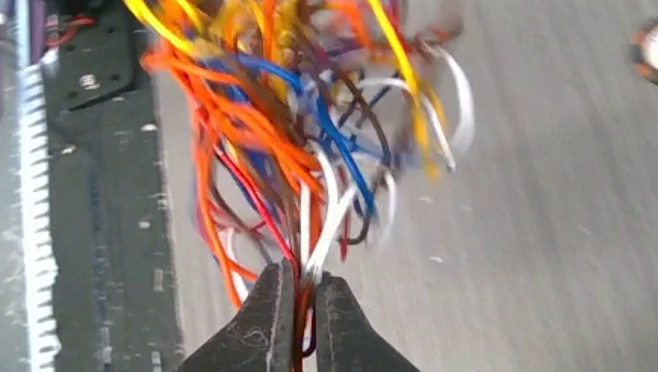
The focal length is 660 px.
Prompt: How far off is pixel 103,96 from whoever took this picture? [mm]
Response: I'd say 481 mm.

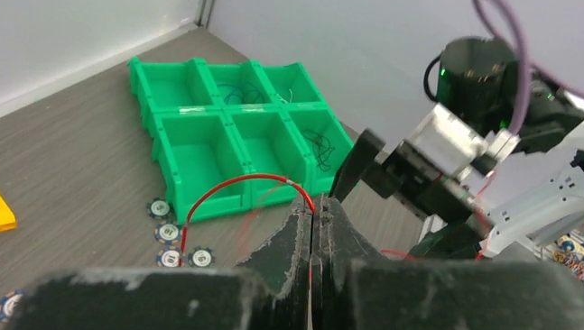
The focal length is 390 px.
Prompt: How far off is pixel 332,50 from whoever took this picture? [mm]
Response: I'd say 915 mm.

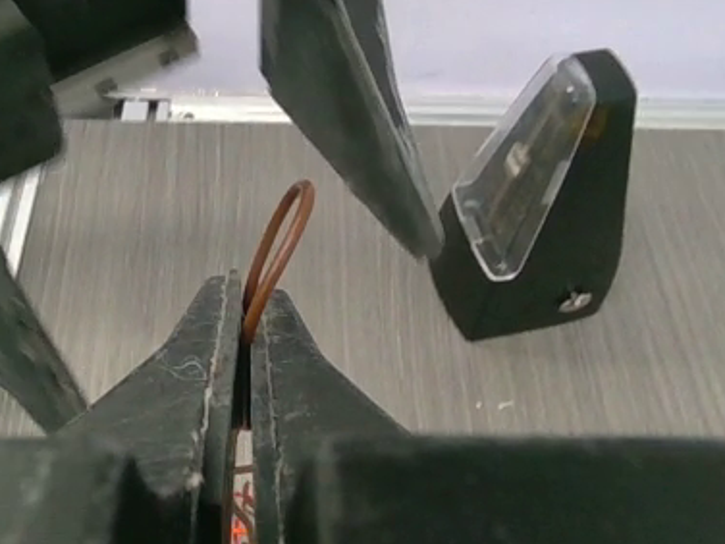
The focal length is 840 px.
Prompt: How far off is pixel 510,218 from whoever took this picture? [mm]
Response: I'd say 520 mm.

